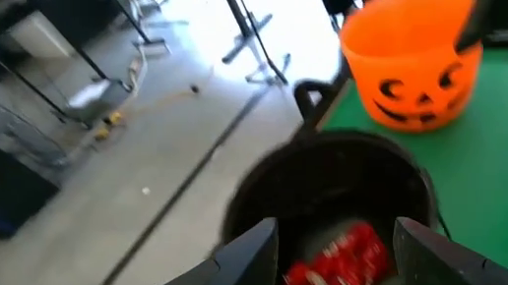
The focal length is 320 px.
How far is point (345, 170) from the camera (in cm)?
33.9
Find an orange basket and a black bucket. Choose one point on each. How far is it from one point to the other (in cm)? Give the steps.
Orange basket: pixel (413, 77), depth ≈ 35.8 cm
Black bucket: pixel (339, 178), depth ≈ 35.0 cm
Offset in the image plane ≈ 14.3 cm
Depth offset = 35.8 − 35.0 = 0.8 cm
Distance = √(offset in the image plane² + depth offset²) = √(14.3² + 0.8²) = 14.3 cm
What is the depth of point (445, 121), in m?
0.424
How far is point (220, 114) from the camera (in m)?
2.333
